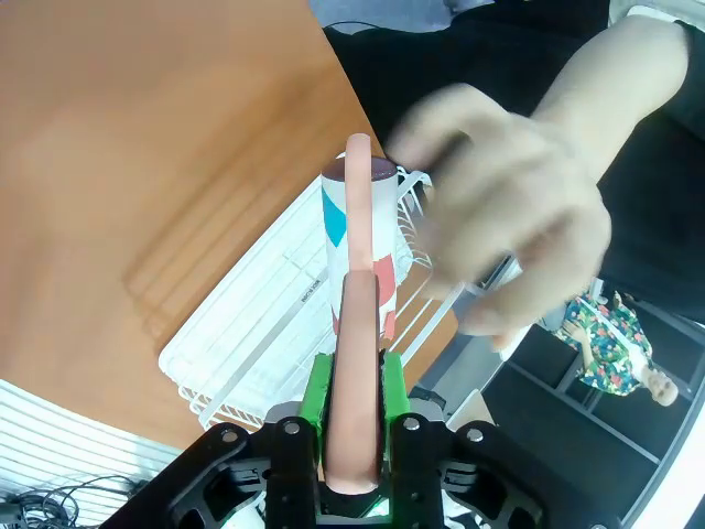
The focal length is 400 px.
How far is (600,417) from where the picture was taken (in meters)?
3.890

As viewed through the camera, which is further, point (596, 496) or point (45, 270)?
point (596, 496)

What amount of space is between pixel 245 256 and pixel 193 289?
8.4cm

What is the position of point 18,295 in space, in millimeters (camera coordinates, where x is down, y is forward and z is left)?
(27, 332, 370)

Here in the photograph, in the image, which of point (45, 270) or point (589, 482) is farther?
point (589, 482)

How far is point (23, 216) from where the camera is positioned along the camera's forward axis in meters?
0.309

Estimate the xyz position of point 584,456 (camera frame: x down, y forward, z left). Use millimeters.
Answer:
(2136, 3699, -2680)

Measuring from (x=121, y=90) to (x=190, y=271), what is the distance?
0.241 meters

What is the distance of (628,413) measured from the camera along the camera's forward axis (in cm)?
372.0

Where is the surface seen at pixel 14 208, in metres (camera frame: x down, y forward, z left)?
(-0.063, 0.298, 0.342)

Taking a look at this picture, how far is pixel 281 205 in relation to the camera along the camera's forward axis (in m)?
0.536

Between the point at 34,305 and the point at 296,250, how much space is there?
1.227 feet

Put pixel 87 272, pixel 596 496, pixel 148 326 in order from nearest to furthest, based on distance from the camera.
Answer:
pixel 87 272 → pixel 148 326 → pixel 596 496

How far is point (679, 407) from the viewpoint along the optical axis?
132.92 inches

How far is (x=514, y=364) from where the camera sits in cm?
491.6

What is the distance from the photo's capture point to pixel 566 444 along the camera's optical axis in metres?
3.912

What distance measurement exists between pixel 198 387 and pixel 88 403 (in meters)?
0.179

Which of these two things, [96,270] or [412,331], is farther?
[412,331]

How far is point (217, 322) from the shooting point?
0.548 m

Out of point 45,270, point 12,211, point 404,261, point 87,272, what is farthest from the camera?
point 404,261

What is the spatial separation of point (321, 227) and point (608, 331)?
2.037m

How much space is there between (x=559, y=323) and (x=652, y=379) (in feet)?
2.268

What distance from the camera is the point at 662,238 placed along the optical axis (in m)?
0.411
